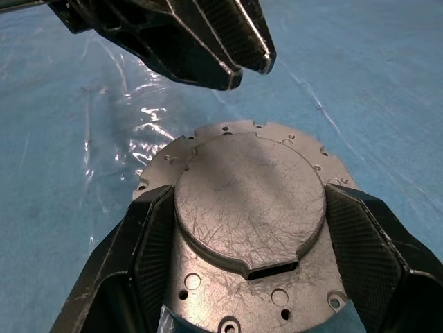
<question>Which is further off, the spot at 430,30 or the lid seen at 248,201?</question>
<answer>spot at 430,30</answer>
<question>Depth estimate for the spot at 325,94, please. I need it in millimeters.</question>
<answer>219</answer>
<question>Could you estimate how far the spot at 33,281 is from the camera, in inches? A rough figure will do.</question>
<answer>5</answer>
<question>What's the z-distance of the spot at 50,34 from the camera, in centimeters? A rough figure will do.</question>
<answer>35</answer>
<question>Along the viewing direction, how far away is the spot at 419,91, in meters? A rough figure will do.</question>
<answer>0.21</answer>
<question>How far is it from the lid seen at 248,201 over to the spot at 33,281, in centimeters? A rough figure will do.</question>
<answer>12</answer>
